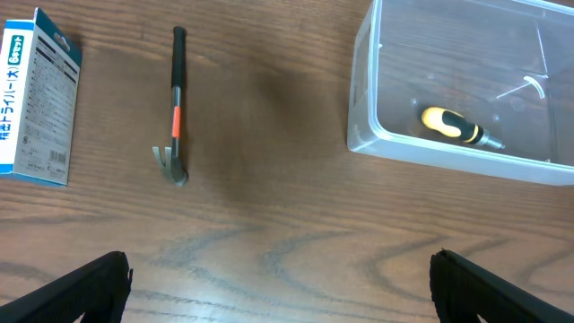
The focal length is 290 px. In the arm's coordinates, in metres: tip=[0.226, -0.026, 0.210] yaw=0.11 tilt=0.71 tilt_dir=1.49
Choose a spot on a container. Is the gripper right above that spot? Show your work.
Container: pixel (473, 57)
Spot straight below the gripper: (253, 242)
Gap right in the picture: about 0.294 m
Gap up in the picture: about 0.251 m
Picture right, in the arm's axes = (cos(yaw), sin(yaw)) = (cos(0.11), sin(0.11)) = (0.994, 0.110)
Picture up, in the arm's axes = (-sin(yaw), cos(yaw)) = (-0.110, 0.994)
Move = gap right * picture right + gap up * picture up = 0.294 * (0.994, 0.110) + 0.251 * (-0.110, 0.994) = (0.265, 0.282) m
Target = tip + move = (0.226, -0.026) + (0.265, 0.282) = (0.491, 0.256) m
Length of the move = sqrt(0.265^2 + 0.282^2) = 0.387 m
Lined up (within 0.02 m)? 0.387 >= 0.02, so no
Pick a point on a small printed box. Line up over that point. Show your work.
Small printed box: pixel (40, 56)
Spot straight below the gripper: (253, 242)
Gap right in the picture: about -0.196 m
Gap up in the picture: about 0.157 m
Picture right, in the arm's axes = (cos(yaw), sin(yaw)) = (cos(0.11), sin(0.11)) = (0.994, 0.110)
Picture up, in the arm's axes = (-sin(yaw), cos(yaw)) = (-0.110, 0.994)
Move = gap right * picture right + gap up * picture up = -0.196 * (0.994, 0.110) + 0.157 * (-0.110, 0.994) = (-0.212, 0.134) m
Target = tip + move = (0.226, -0.026) + (-0.212, 0.134) = (0.014, 0.108) m
Length of the move = sqrt((-0.212)^2 + 0.134^2) = 0.251 m
Lined up already (within 0.02 m)? 0.251 >= 0.02, so no
